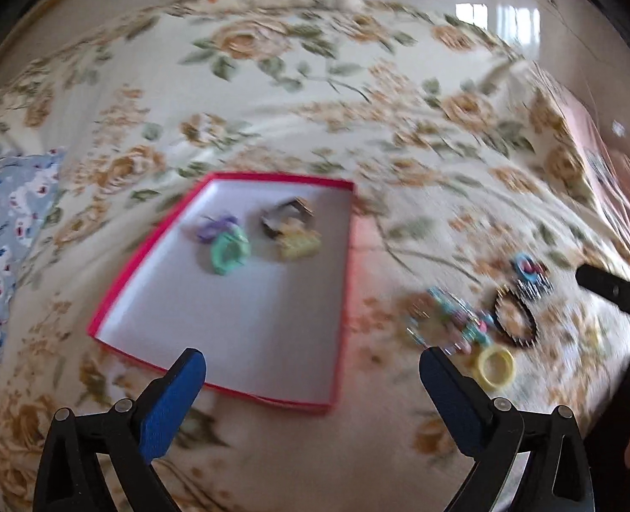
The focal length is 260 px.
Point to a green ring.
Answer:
(230, 252)

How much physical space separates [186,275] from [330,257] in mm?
145

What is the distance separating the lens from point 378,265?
0.24 meters

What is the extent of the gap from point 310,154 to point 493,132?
554mm

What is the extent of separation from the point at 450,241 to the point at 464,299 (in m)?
0.09

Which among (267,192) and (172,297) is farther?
(267,192)

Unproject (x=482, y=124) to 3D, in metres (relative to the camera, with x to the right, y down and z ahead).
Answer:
(0.479, -0.387, 0.565)

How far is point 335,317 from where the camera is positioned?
20.2 cm

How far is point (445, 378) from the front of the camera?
2.99 inches

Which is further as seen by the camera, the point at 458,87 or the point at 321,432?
the point at 458,87

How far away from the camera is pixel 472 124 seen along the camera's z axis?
575 millimetres

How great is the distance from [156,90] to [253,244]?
0.50 meters

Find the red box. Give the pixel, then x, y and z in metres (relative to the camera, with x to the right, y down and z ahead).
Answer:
[342,281], at (0.025, 0.023, 0.229)

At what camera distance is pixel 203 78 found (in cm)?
45.3

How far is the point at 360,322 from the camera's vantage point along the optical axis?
0.647 feet

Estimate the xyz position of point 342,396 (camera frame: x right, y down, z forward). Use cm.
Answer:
(1.8, 9.3, 15.4)

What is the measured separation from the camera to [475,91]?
21.54 inches

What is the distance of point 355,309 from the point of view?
0.21 metres

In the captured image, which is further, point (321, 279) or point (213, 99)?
point (213, 99)
